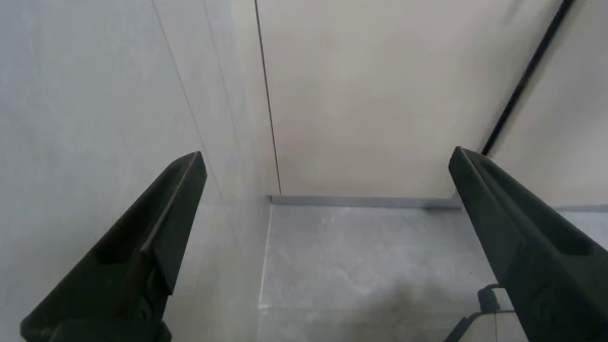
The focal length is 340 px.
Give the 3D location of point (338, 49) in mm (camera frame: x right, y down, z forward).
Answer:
(48, -169, 468)

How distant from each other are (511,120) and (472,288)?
1.182 ft

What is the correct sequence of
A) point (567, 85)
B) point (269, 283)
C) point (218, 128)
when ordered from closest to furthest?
1. point (218, 128)
2. point (567, 85)
3. point (269, 283)

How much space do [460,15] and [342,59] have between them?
0.159 metres

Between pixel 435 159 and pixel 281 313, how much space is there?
433mm

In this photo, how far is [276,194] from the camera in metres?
0.727

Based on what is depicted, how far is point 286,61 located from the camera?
48.0cm

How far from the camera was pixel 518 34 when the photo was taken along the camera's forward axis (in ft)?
1.490

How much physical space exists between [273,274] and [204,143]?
0.469 meters

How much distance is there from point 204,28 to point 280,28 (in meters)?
0.141

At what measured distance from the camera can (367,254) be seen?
0.755m

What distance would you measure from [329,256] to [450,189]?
0.986 ft

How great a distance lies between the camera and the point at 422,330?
65.4 centimetres

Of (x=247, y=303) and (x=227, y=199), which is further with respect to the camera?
(x=247, y=303)

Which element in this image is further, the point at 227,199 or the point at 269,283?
the point at 269,283

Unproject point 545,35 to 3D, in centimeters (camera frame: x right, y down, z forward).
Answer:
(32.9, -18.6, 45.8)

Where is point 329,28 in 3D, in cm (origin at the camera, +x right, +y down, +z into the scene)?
(3.3, -18.8, 44.3)

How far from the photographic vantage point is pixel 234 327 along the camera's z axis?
1.548ft

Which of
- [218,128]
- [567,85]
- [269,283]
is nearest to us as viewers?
[218,128]

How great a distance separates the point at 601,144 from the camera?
0.629 m

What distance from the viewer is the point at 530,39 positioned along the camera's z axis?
46.0cm

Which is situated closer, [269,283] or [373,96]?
[373,96]

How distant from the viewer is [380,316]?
2.201 feet
